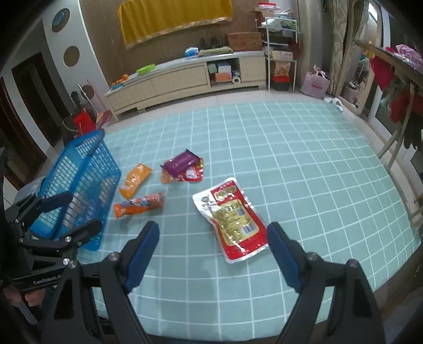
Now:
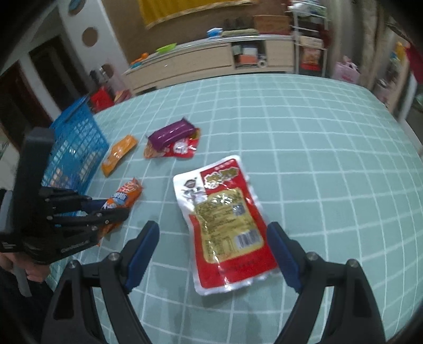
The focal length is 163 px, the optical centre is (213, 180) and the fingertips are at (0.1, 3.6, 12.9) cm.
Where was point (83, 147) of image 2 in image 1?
[98, 175]
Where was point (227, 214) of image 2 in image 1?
[234, 215]
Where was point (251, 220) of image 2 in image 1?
[249, 217]
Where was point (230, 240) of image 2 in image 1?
[239, 231]
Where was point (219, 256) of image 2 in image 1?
[234, 241]
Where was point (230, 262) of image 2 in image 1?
[241, 243]
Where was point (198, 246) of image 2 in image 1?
[221, 237]
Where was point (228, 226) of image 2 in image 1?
[235, 222]
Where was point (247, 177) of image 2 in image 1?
[242, 191]
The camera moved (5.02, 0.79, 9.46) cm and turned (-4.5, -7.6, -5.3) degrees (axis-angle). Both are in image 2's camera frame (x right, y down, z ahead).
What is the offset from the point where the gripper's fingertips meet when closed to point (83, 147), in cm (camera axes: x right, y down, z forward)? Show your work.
Same point in image 1: (98, 175)
Lens distortion: too large to triangulate
Depth ≈ 21.8 cm
Right of the camera ≈ -23.3 cm
Down from the camera ≈ -5.8 cm
From the fingertips = (right, down, depth) - fingertips = (-23.3, -5.8, 21.8) - (0.1, 3.6, 12.9) = (-23.4, -9.4, 8.9) cm
Is that point where the fingertips would close? no
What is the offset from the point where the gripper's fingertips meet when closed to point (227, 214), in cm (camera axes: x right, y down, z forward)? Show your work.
Same point in image 1: (234, 215)
Lens distortion: small
With the camera's turn undone = (234, 215) rotated by (4.5, 7.6, 5.3) degrees = (253, 205)
Disparity in x = 253 - 227 = 26 px
Pixels from centre = 253 - 213 = 40 px
Depth = (focal length · move right - pixels from centre · move ahead) / disparity = (163 · 5.02 - 40 · 9.46) / 26 = (818.26 - 378.4) / 26 = 439.86 / 26 = 16.9 cm
Right of the camera = (x - centre x) · depth / focal length = (227 - 213) · 16.9 / 163 = 1.5 cm
Down from the camera = (y - centre y) · depth / focal length = (214 - 180) · 16.9 / 163 = 3.5 cm
From the fingertips = (right, down, depth) - fingertips = (1.5, 3.5, 16.9) - (0.1, 3.6, 12.9) = (1.4, -0.1, 4.0) cm
Is that point where the fingertips would close? no
